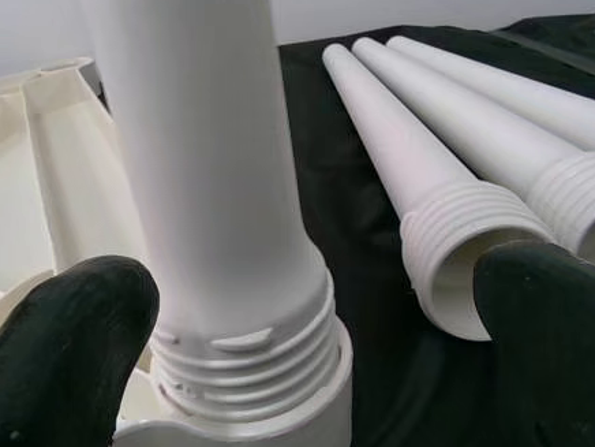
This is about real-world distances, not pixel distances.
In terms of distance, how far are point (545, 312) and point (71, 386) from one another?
2.53 inches

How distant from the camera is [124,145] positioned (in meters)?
0.120

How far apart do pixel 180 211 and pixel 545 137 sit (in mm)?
191

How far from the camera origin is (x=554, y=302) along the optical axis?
79mm

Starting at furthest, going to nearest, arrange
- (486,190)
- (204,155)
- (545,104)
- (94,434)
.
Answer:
(545,104)
(486,190)
(204,155)
(94,434)

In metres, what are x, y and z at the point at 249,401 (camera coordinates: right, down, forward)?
(-0.012, 0.043, 0.136)

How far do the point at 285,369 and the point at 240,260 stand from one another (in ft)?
0.099

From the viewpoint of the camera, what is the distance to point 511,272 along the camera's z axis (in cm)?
9.1

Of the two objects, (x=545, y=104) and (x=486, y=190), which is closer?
(x=486, y=190)

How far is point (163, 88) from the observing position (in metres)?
0.107

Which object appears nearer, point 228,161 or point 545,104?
point 228,161

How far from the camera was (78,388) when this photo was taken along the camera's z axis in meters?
0.068

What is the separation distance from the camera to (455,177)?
0.220 m

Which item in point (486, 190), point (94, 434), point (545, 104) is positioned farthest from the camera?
point (545, 104)

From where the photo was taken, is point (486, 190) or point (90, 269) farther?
point (486, 190)

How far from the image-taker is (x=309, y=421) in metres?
0.141

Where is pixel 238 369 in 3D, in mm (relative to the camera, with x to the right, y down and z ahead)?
(-14, 35, 133)

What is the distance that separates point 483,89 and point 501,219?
187 mm

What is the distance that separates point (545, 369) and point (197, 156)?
74 millimetres

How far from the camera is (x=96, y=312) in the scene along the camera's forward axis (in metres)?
0.076

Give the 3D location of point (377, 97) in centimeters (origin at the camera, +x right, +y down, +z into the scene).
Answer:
(5.0, -7.9, 35.0)

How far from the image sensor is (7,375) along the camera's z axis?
0.200ft

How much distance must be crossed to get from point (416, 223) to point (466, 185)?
0.026 metres
